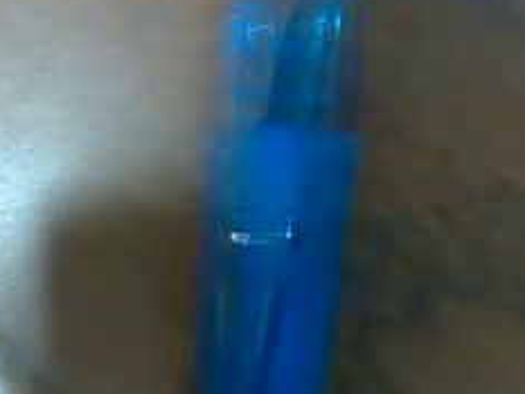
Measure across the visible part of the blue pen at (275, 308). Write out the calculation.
Physical span ≈ 1.6 cm
Edge pixels: (198, 299), (334, 316)
Span in the image = sqrt((334 - 198)^2 + (316 - 299)^2) = 137 px
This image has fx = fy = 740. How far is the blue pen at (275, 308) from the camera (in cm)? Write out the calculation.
Distance from the camera = focal length * physical span / span in the image = 740 * 1.6 / 137 = 8.6 cm
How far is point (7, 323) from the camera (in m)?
0.09
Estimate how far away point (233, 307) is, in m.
0.08
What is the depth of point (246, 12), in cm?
7.7
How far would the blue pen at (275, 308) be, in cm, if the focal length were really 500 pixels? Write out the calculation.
Distance from the camera = focal length * physical span / span in the image = 500 * 1.6 / 137 = 5.8 cm
